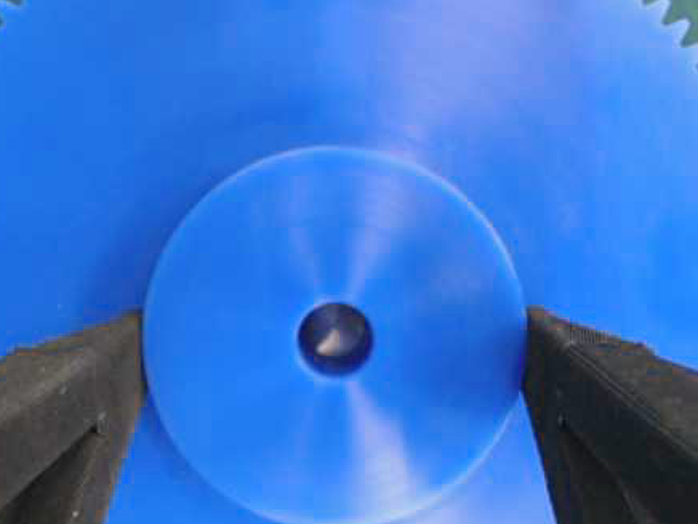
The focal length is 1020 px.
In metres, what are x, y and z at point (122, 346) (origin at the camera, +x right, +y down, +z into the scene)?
(-0.039, 0.014, 0.173)

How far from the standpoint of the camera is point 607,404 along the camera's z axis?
0.417ft

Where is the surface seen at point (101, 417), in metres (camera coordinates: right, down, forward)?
(-0.039, 0.024, 0.159)

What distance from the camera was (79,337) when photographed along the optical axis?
15.2 cm

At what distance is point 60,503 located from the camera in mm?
139

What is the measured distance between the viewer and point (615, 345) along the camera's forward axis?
0.470 feet

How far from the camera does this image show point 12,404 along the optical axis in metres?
0.12

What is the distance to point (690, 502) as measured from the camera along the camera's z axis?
10.4cm

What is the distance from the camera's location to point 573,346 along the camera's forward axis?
14.2 centimetres

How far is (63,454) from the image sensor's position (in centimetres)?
14.5

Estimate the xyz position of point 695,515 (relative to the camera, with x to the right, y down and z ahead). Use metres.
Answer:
(0.035, 0.026, 0.103)

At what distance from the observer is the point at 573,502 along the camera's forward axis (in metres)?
0.14
